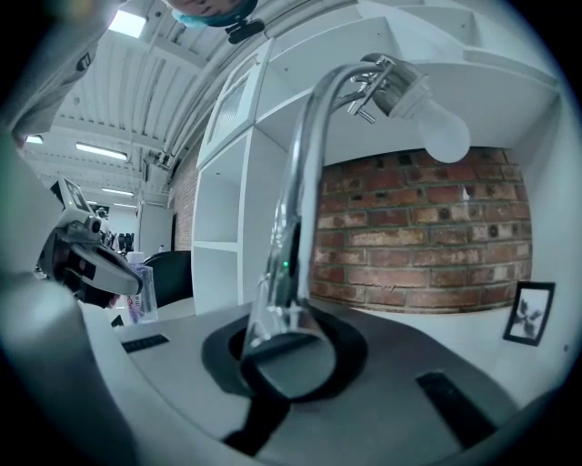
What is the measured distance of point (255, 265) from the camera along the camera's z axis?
24.1 cm

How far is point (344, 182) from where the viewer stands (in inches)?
16.89

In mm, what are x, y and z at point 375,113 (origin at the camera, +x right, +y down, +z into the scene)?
(159, -225, 190)

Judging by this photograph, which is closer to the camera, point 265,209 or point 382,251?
point 265,209

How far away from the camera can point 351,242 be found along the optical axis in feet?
1.335

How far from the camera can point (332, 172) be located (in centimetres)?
45.4

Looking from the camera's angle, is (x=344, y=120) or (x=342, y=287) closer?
(x=344, y=120)

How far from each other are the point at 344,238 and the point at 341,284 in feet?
0.493

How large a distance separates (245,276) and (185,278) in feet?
1.112

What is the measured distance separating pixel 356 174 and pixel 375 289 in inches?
14.36

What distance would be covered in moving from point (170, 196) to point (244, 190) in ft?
10.214

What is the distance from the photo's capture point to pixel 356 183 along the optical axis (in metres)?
0.405

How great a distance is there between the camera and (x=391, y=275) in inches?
13.06

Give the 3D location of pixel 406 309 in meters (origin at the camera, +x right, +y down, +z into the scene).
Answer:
(0.328, 0.225, 0.292)

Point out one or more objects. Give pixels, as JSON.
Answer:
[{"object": "chrome stem", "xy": [289, 247]}, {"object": "white bulb", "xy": [445, 137]}]

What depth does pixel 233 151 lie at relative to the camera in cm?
30.3

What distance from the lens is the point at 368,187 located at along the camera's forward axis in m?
0.384

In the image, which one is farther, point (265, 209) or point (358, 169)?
point (358, 169)
